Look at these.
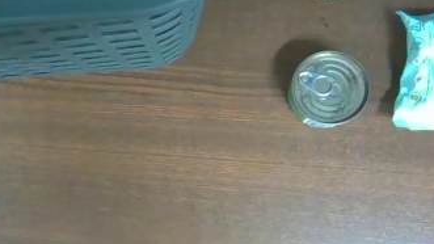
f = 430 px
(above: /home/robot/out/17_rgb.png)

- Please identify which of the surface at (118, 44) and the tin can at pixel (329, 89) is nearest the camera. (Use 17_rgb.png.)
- the surface at (118, 44)
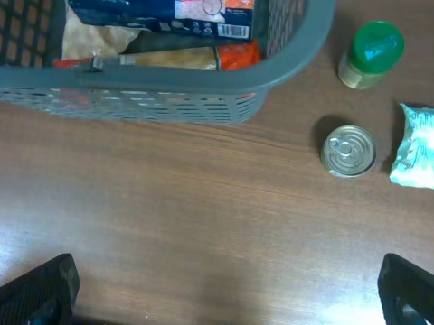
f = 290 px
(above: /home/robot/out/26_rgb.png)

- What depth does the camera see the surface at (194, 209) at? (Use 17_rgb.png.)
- 18 inches
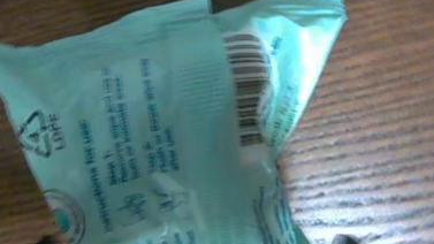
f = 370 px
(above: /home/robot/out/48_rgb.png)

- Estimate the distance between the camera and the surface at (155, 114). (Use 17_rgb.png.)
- 19 inches
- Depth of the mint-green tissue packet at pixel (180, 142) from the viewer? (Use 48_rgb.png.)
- 3 inches
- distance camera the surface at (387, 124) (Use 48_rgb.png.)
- 5 inches
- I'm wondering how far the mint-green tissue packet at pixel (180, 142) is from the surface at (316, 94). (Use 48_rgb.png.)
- 2 inches
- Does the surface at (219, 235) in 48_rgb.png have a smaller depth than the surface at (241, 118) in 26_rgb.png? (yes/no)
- yes
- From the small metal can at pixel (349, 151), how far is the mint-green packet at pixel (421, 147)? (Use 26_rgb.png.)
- 4 inches
